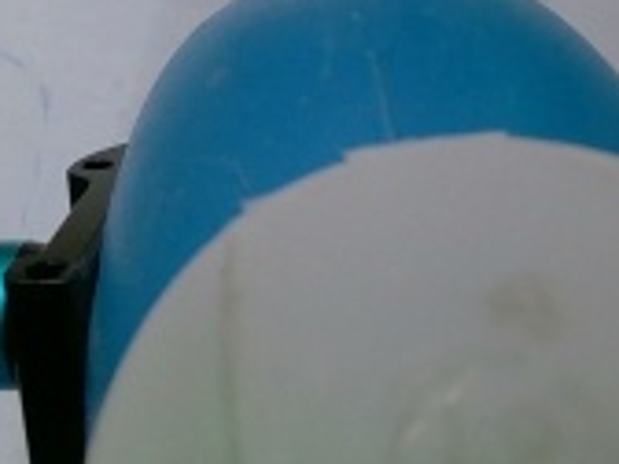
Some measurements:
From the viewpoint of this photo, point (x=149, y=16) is 29.8 centimeters away.
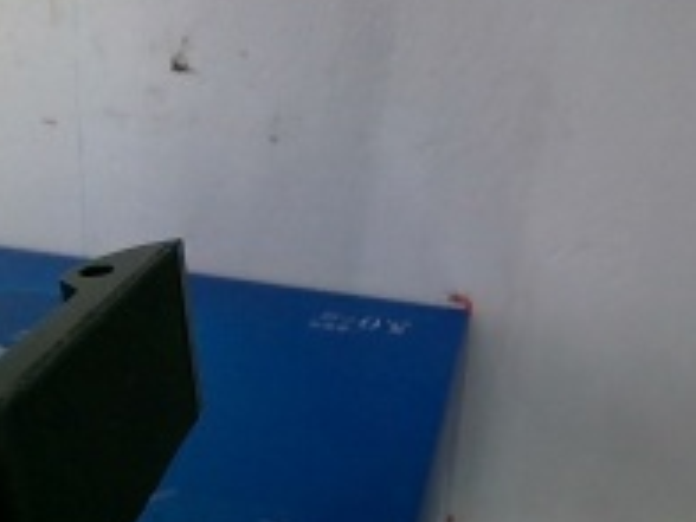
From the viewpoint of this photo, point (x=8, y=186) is 32.1 centimeters away.
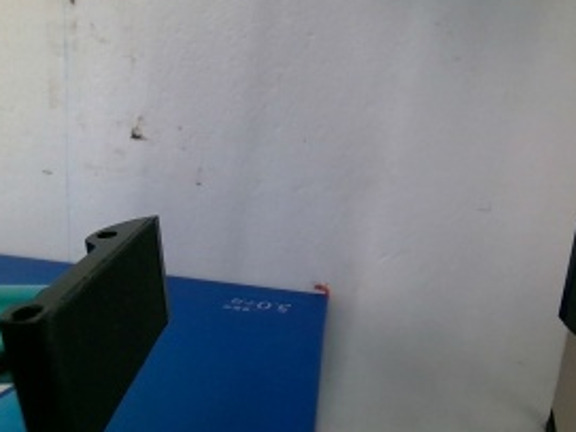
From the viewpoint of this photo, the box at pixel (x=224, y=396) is 16.0 centimeters away.
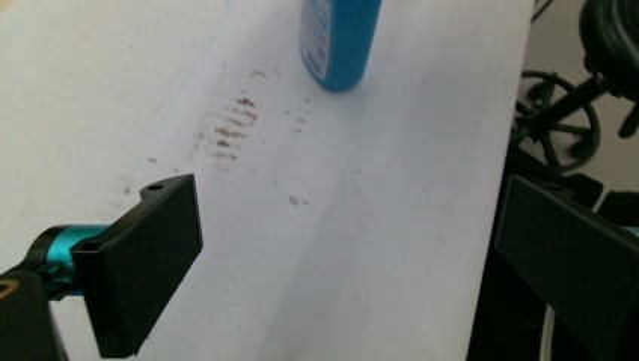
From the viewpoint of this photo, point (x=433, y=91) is 31.5 centimeters away.
